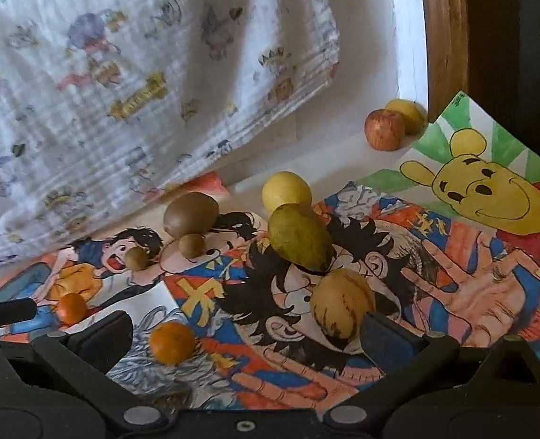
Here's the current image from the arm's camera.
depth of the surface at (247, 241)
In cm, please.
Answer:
Looks like 38.5 centimeters.
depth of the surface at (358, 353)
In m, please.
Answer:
Approximately 0.252 meters.
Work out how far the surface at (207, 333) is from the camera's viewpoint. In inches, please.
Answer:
The depth is 11.2 inches.
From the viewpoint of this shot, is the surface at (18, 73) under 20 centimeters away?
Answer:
Nope.
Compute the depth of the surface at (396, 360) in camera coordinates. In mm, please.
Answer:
Depth: 99 millimeters.
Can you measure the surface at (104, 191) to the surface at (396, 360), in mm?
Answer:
Around 368 millimeters, point to point.
